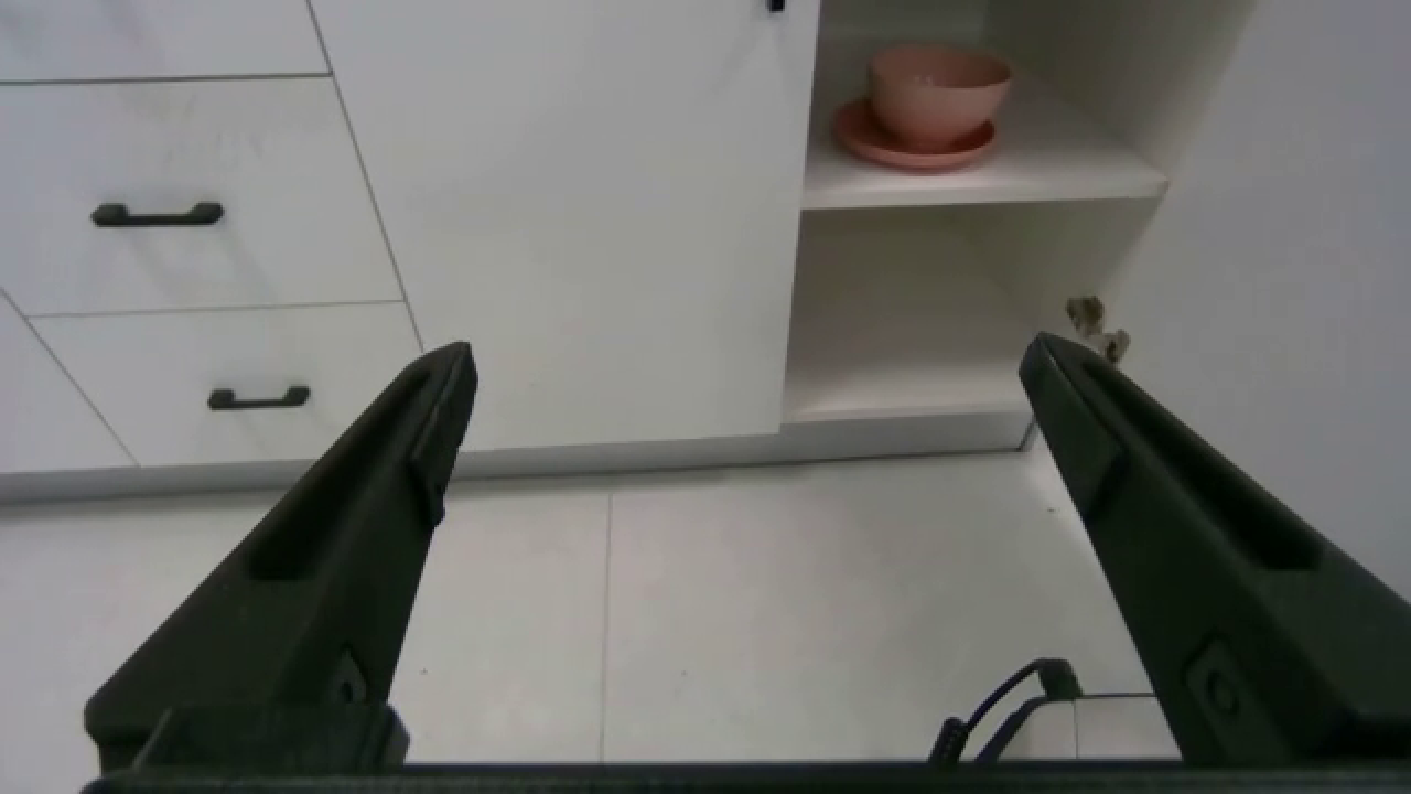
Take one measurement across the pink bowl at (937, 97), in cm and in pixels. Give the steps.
True span: about 12.9 cm
Opposite edges: (871, 97), (1004, 97)
Span in the image = 1004 - 871 = 133 px
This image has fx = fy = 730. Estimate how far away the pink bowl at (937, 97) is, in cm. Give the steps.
Depth = focal length * true span / span in the image = 730 * 12.9 / 133 = 70.8 cm
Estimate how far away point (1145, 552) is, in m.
0.097
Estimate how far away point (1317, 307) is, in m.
0.595
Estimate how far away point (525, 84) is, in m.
0.587
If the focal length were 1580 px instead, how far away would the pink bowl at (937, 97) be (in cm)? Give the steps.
Depth = focal length * true span / span in the image = 1580 * 12.9 / 133 = 153.2 cm
